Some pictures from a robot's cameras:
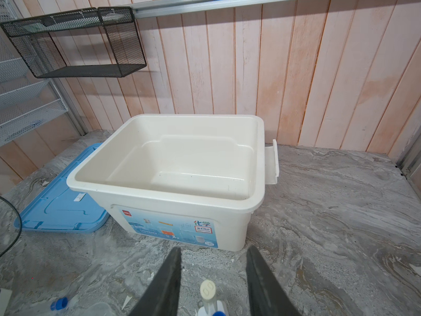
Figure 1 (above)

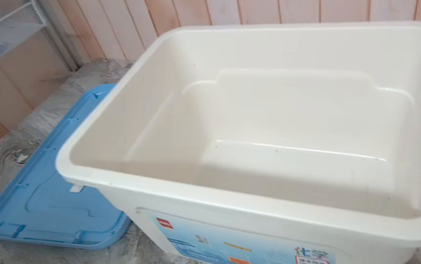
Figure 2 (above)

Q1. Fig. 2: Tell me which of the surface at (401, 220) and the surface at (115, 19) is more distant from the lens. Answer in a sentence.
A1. The surface at (115, 19) is farther.

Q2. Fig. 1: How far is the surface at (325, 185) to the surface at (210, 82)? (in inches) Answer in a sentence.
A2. I'd say 16.5 in.

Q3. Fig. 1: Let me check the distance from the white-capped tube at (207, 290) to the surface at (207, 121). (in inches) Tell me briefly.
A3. About 12.4 in, straight-line.

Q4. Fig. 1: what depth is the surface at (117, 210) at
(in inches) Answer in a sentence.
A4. The depth is 13.0 in.

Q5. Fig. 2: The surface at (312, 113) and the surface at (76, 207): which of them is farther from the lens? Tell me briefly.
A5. the surface at (76, 207)

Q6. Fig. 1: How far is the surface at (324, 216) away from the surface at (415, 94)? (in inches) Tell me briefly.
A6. Somewhere around 13.9 in.

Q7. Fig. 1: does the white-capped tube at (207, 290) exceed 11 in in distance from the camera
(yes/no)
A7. no

